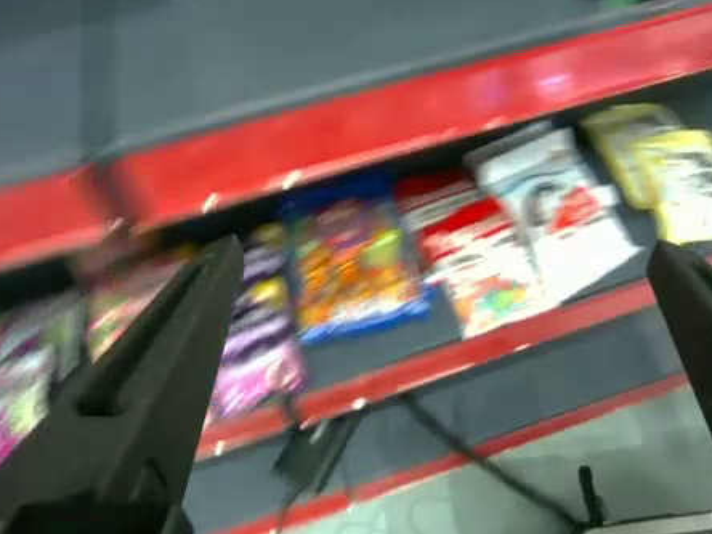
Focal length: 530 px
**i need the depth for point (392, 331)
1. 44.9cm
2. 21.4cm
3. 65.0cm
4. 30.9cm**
3. 65.0cm

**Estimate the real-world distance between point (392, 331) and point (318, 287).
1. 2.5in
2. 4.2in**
2. 4.2in

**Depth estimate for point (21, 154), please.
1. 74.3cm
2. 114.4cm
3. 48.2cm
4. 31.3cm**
4. 31.3cm

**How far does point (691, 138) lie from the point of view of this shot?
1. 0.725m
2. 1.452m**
1. 0.725m

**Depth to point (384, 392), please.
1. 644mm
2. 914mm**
1. 644mm

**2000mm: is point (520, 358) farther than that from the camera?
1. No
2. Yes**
1. No

